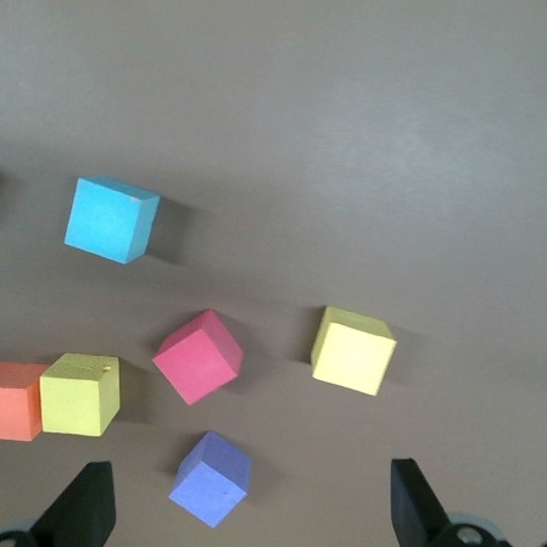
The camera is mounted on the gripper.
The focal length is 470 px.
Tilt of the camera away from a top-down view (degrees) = 13
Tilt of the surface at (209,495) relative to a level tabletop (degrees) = 1
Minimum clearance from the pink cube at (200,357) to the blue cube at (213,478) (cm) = 6.6
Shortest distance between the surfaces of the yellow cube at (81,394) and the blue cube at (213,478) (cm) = 8.7
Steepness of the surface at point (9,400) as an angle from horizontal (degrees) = 1
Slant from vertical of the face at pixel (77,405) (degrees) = 89
